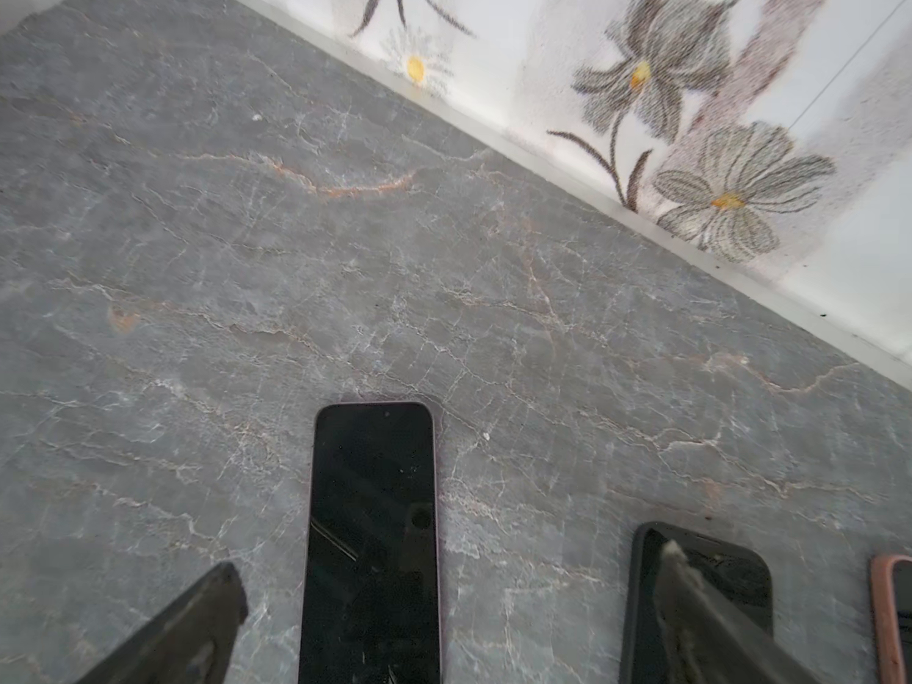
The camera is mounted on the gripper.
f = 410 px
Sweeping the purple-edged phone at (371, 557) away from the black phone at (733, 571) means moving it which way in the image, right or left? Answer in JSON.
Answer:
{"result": "left"}
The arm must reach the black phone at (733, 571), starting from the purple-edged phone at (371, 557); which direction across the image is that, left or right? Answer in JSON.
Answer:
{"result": "right"}
